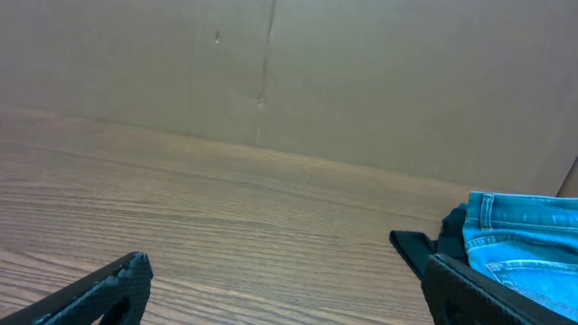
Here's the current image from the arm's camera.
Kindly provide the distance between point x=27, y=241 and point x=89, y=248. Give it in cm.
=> 6.7
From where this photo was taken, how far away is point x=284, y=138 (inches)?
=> 24.9
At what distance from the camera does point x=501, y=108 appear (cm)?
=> 56.8
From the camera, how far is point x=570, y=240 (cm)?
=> 35.9
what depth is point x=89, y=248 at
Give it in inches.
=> 12.7
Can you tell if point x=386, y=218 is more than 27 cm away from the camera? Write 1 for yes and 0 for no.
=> 1
